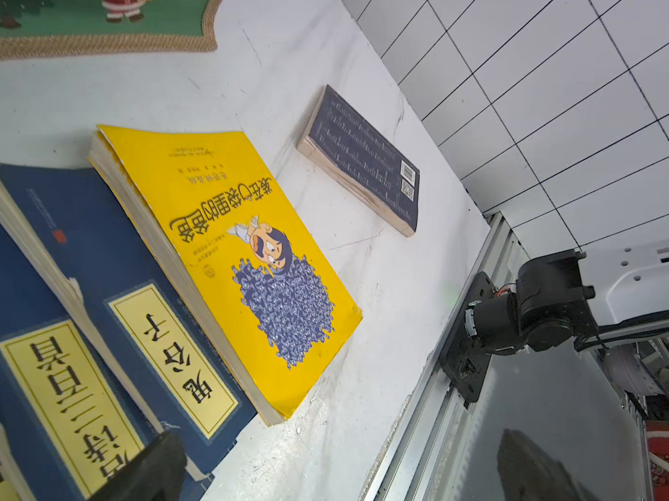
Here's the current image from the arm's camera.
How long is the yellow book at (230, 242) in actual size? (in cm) Somewhere around 20 cm.
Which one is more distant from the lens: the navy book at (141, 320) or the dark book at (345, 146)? Probably the dark book.
